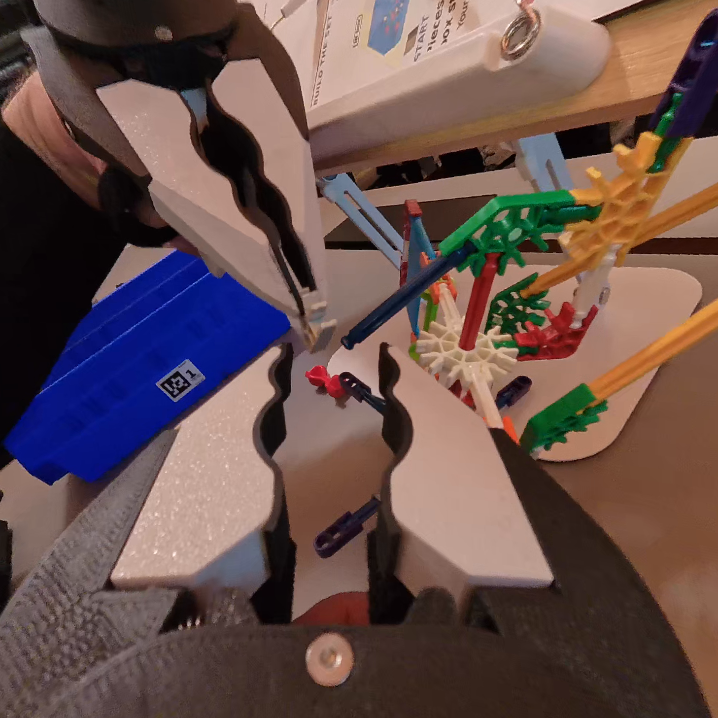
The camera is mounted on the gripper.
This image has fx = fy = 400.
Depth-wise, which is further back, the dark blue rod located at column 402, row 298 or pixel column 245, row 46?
pixel column 245, row 46
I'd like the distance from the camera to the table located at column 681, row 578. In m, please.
approximately 0.154 m
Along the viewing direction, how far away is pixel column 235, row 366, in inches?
approximately 16.8 in
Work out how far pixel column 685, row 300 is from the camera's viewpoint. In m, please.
approximately 0.252 m
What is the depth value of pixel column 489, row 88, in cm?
approximately 13.4 cm
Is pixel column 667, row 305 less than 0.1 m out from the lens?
nope
